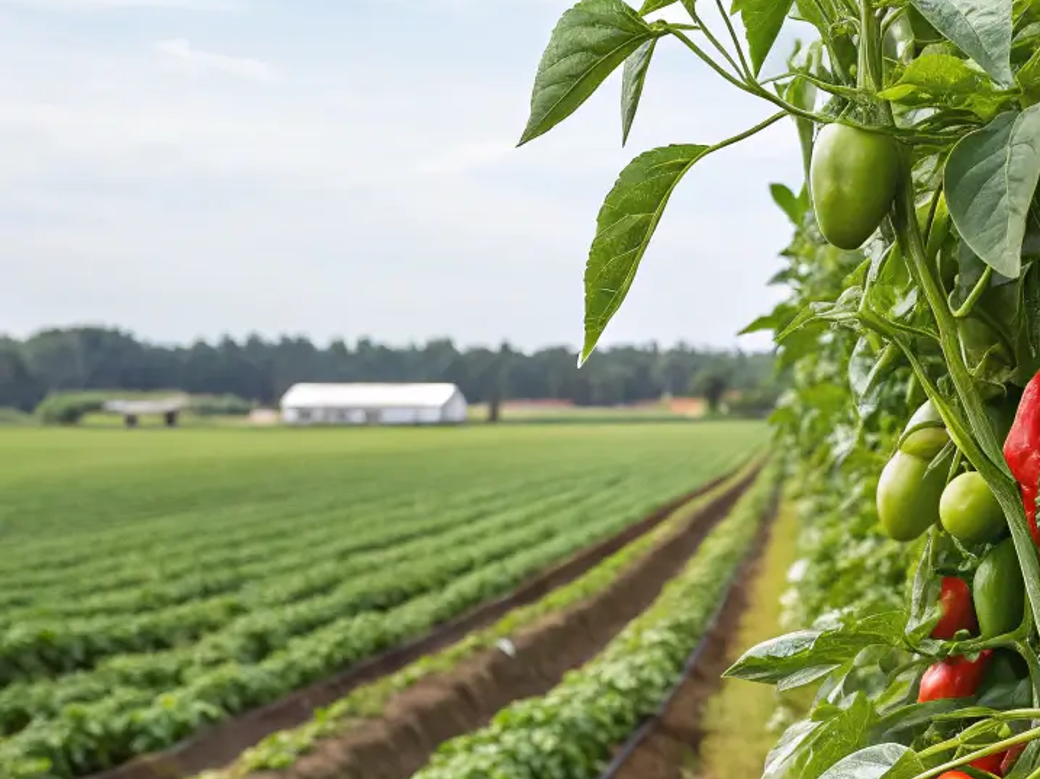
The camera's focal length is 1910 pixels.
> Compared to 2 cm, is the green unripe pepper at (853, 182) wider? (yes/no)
yes
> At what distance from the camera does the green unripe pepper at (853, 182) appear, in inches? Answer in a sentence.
Seen from the camera, the green unripe pepper at (853, 182) lies at a depth of 32 in.
